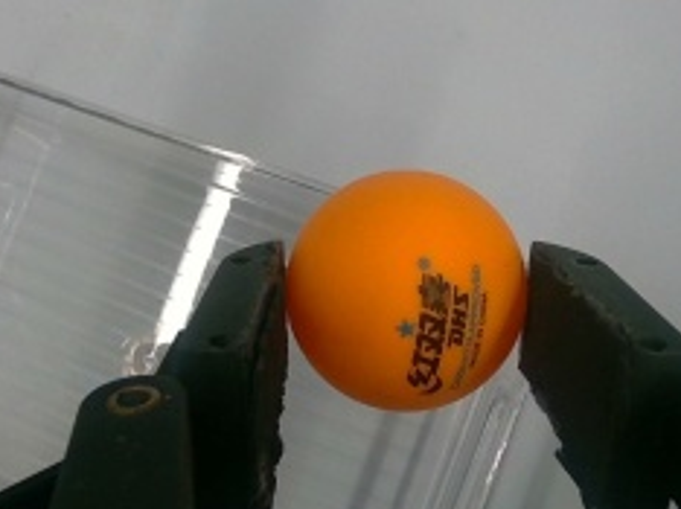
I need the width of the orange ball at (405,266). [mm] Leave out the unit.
33
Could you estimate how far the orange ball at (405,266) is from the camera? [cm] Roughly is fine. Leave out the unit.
8
